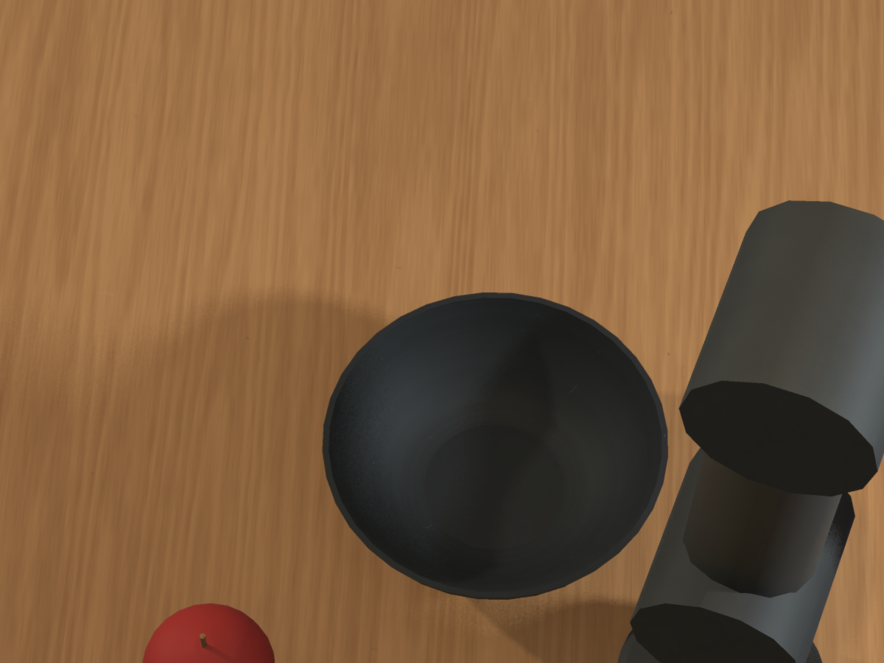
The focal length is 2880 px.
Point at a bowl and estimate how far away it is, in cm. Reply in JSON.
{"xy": [495, 445], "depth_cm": 139.7}
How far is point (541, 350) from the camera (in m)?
1.396
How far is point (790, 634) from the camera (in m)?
1.161
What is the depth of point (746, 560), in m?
1.129
